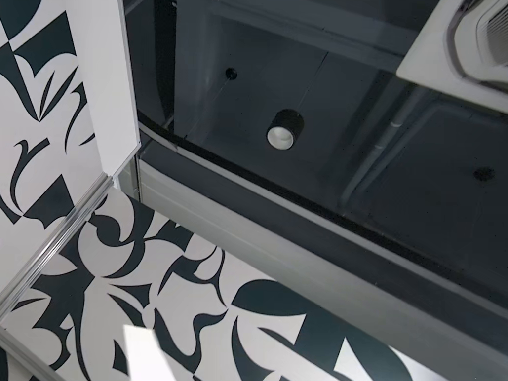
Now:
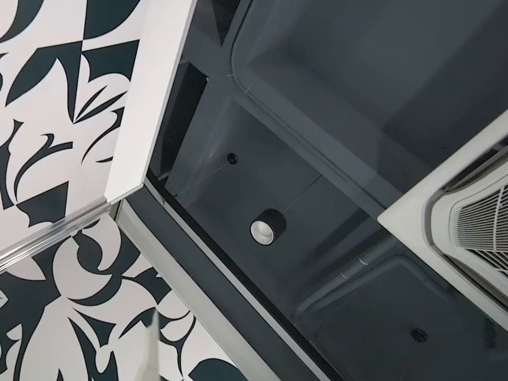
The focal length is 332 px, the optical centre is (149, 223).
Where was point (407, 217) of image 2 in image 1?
[429, 57]
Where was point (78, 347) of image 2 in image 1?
[124, 315]
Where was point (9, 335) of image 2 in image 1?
[62, 326]
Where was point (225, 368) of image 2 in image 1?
[265, 286]
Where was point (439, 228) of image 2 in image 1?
[468, 55]
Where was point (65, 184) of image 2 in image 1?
[60, 178]
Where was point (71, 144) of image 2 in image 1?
[47, 140]
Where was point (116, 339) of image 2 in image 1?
[156, 296]
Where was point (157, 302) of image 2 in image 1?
[183, 250]
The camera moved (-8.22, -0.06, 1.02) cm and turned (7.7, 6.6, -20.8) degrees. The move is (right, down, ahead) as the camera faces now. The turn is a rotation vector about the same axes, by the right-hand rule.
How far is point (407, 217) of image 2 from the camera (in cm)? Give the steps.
Match in image 1: (429, 57)
Lens distortion: small, but non-square pixels can throw off triangulation
Depth: about 141.6 cm
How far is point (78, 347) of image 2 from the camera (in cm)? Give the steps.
Match in image 1: (124, 315)
Lens distortion: small, but non-square pixels can throw off triangulation
Depth: about 77.5 cm
